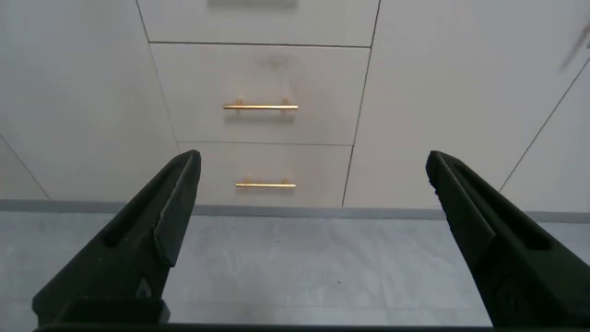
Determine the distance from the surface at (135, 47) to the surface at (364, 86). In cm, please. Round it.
44 cm

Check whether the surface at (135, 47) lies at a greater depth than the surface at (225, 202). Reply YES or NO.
NO

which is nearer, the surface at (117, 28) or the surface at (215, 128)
the surface at (117, 28)

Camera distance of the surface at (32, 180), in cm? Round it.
82 cm

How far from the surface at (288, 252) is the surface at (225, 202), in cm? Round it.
23 cm

